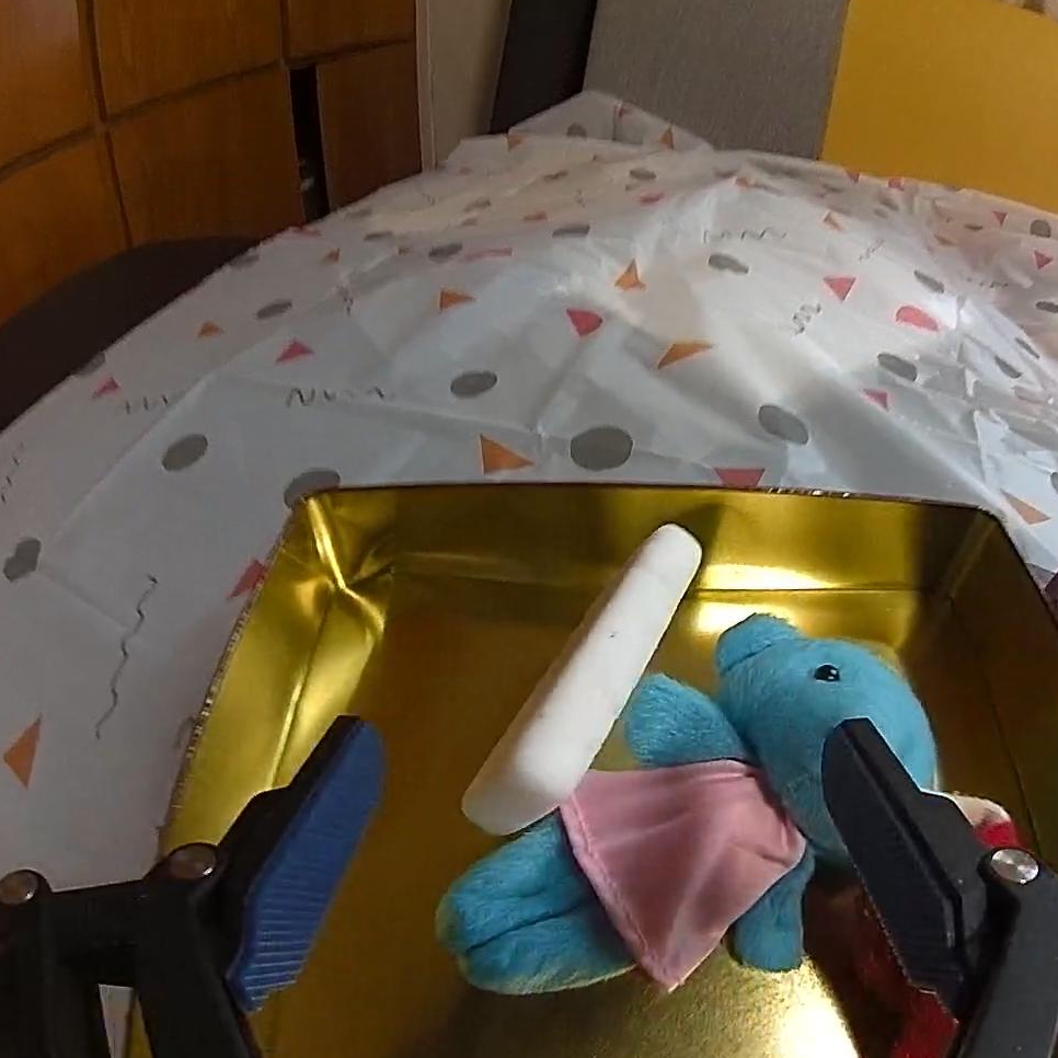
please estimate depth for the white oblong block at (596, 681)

17.0 centimeters

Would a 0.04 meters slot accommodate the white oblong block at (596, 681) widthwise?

yes

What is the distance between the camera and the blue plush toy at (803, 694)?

16.2 centimeters

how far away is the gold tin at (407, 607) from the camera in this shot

26.5 centimeters

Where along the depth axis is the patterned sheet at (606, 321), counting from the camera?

42.0 centimeters

